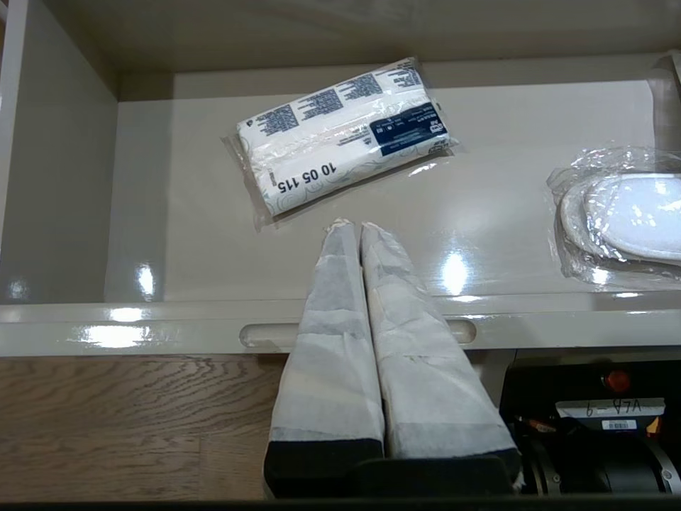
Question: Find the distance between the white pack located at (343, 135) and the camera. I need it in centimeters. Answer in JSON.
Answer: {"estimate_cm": 43.9}

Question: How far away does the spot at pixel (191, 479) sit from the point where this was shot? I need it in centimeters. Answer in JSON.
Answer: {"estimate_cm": 77.8}

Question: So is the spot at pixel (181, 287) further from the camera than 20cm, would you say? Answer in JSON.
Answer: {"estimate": true}

